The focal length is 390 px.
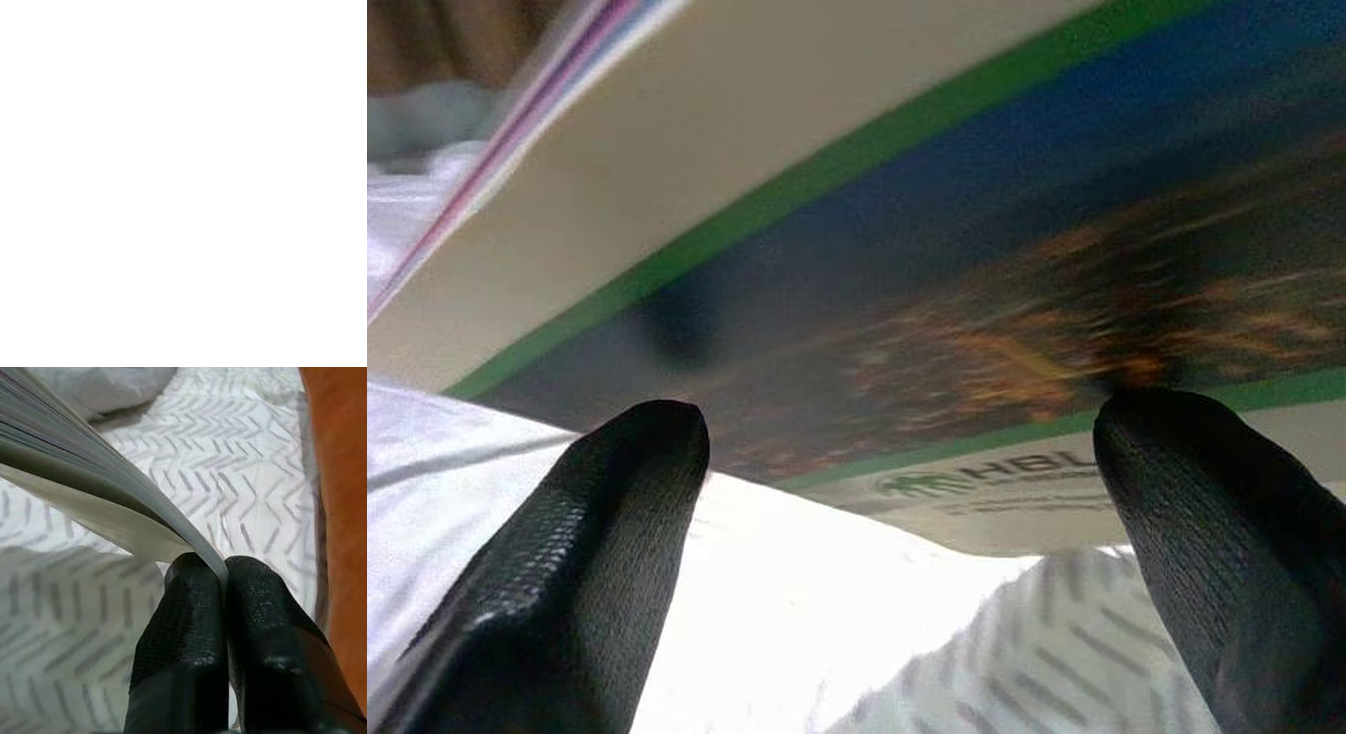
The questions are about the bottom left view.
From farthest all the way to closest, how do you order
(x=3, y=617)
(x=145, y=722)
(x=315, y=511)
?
(x=315, y=511), (x=3, y=617), (x=145, y=722)

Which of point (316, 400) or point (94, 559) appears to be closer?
point (94, 559)

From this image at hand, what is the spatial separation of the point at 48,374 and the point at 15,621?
0.244 m

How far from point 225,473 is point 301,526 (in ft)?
0.310

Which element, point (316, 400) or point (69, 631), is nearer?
point (69, 631)

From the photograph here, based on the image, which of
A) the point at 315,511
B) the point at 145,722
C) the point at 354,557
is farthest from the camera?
the point at 315,511

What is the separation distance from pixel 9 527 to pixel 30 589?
62 millimetres

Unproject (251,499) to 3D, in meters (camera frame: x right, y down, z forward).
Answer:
(0.060, -0.046, 0.338)

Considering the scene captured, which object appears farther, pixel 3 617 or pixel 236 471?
pixel 236 471

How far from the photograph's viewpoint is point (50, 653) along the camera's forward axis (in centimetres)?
23.6

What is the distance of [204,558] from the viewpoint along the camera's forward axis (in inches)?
3.45

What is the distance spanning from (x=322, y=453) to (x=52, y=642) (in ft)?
0.797

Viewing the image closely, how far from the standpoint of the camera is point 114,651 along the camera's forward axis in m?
0.237

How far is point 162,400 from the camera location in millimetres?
485

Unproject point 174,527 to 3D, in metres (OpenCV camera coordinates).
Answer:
(-0.002, -0.006, 0.096)

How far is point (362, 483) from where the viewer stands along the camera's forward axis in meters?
0.232

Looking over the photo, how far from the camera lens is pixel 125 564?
277 mm

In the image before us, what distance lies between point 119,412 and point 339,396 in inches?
9.62

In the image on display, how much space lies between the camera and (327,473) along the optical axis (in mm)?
277

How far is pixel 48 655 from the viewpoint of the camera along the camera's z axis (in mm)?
235

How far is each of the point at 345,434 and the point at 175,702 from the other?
279 millimetres

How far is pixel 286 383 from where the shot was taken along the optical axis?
0.545 meters

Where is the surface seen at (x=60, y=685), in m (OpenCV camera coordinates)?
(-0.072, 0.079, 0.228)
